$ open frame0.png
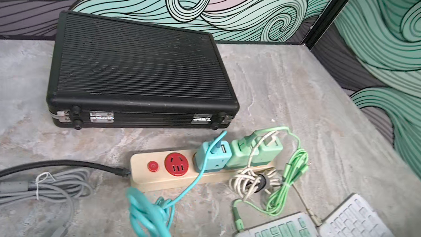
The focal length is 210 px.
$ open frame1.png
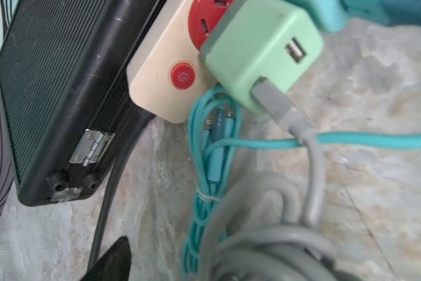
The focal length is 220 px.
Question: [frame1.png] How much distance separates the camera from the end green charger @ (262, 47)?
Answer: approximately 8.6 centimeters

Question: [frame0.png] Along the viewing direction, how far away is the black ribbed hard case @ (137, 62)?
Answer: approximately 35.9 centimeters

